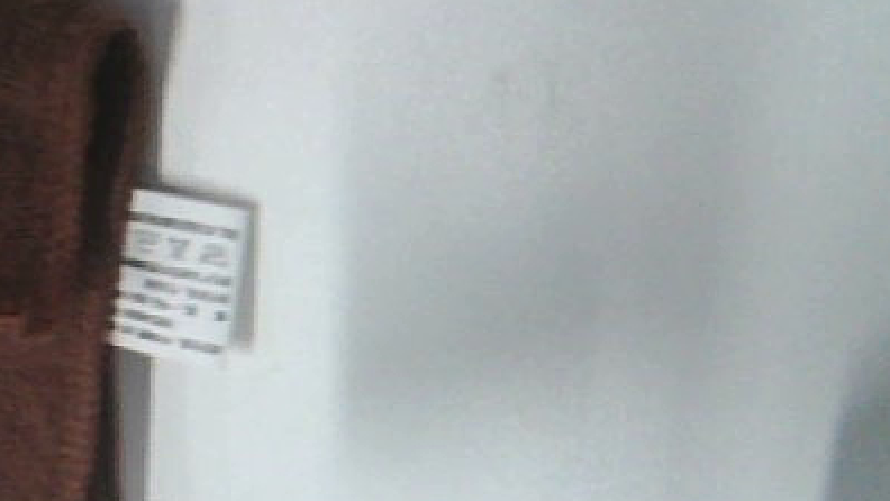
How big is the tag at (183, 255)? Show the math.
Actual size ≈ 2.7 cm
Endpoints: (168, 357), (193, 197)
Size in the image = √((193 − 168)² + (357 − 197)²) = 162 px
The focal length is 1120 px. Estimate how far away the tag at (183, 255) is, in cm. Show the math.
Depth = focal length × actual size ÷ size in the image = 1120 × 2.7 ÷ 162 = 18.7 cm
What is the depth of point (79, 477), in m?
0.193
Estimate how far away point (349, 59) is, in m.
0.156
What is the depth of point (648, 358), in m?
0.150
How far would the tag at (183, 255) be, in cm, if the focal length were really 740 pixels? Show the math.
Depth = focal length × actual size ÷ size in the image = 740 × 2.7 ÷ 162 = 12.3 cm
